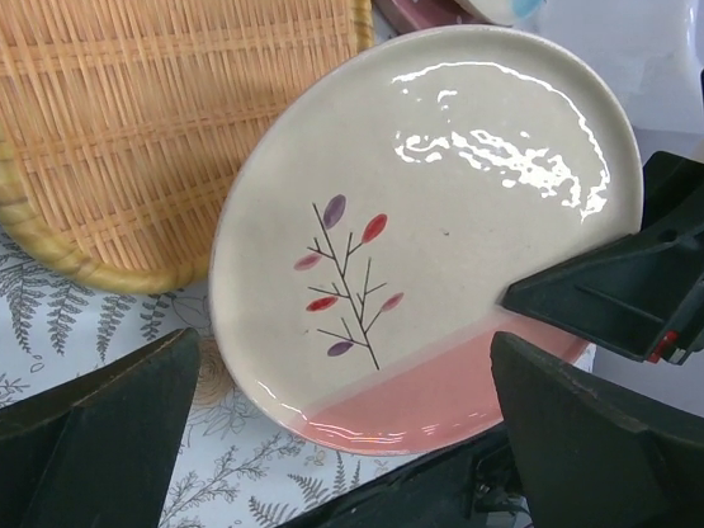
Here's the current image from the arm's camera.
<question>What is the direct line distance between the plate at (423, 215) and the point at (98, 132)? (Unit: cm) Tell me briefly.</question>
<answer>Straight line: 13.4 cm.</answer>
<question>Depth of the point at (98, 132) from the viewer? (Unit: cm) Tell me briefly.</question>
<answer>19.6 cm or so.</answer>
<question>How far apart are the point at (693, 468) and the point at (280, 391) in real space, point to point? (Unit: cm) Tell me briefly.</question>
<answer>~17.2 cm</answer>
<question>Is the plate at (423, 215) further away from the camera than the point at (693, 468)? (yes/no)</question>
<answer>Yes.</answer>
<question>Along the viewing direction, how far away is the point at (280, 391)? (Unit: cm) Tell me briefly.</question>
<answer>Its depth is about 21.4 cm.</answer>
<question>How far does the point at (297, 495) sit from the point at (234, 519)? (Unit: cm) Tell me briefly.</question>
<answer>Roughly 4.9 cm in a straight line.</answer>
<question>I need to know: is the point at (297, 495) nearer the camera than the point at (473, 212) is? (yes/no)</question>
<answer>No.</answer>
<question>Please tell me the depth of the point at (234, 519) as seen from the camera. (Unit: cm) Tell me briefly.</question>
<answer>28.5 cm, roughly.</answer>
